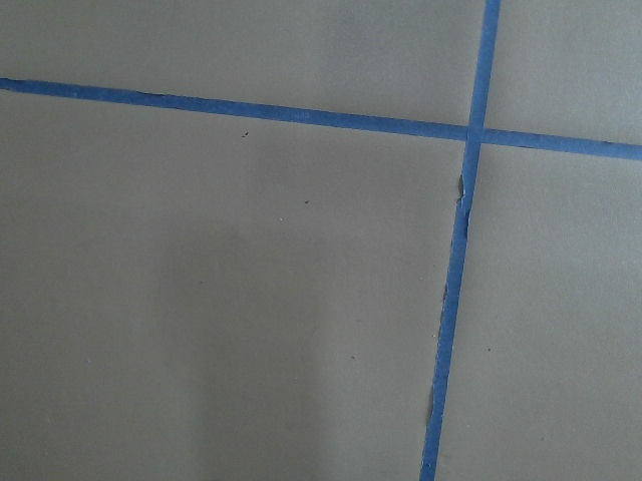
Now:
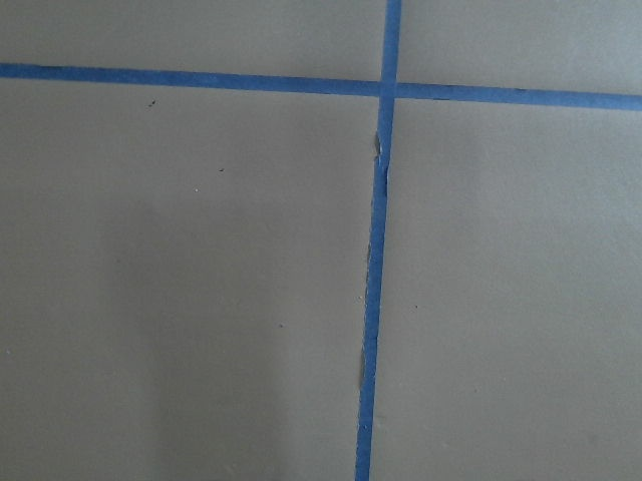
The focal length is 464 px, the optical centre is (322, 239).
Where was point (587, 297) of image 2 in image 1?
out of view
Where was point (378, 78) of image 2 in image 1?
[466, 123]
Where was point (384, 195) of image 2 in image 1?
[464, 237]
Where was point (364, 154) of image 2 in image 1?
[447, 196]
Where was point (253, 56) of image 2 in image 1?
[345, 95]
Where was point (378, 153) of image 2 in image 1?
[461, 196]
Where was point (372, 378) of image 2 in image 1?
[440, 417]
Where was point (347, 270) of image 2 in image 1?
[422, 308]
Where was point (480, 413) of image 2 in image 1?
[547, 461]
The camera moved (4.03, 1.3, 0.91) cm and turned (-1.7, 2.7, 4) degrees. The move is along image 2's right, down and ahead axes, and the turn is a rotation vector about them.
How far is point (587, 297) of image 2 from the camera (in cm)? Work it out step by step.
In image 1: out of view, so can't triangulate
Estimated depth ≈ 31.9 cm
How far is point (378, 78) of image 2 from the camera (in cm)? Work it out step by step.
In image 1: (466, 123)
Lens distortion: small
Without the rotation = (466, 123) rotated by (1.7, -2.7, -4) degrees = (435, 101)
Disparity in x = 435 - 378 = 57 px
Pixels from centre = 435 - 322 = 113 px
Depth = (focal length * move right - pixels from centre * move ahead) / disparity = (464 * 4.03 - 113 * 0.91) / 57 = (1869.92 - 102.83) / 57 = 1767.09 / 57 = 31.0 cm
